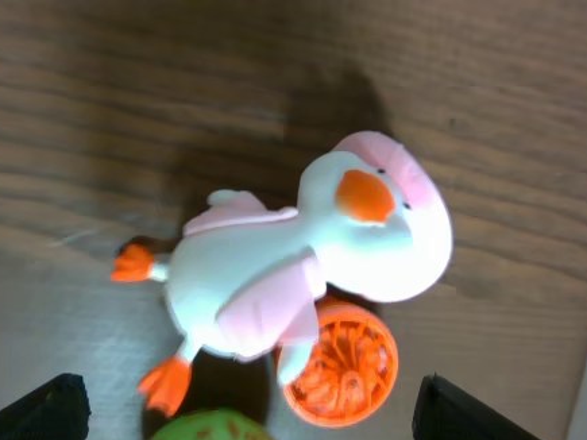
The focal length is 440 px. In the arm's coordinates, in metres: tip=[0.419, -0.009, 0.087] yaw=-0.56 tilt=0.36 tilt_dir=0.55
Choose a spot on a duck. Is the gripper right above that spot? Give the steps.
Duck: at (281, 265)
Where the gripper would land: (215, 327)
Offset right in the image: about 0.021 m
Offset up in the image: about 0.020 m
Image right, in the arm's axes = (cos(yaw), sin(yaw)) = (cos(-0.56), sin(-0.56)) = (0.847, -0.531)
Image up, in the arm's axes = (-sin(yaw), cos(yaw)) = (0.531, 0.847)
Move = offset right * image right + offset up * image up = 0.021 * (0.847, -0.531) + 0.020 * (0.531, 0.847) = (0.028, 0.006) m
New position = tip + move = (0.419, -0.009) + (0.028, 0.006) = (0.447, -0.003) m
Length of the move = sqrt(0.028^2 + 0.006^2) = 0.029 m
Lined up (within 0.02 m)? 0.029 >= 0.02, so no
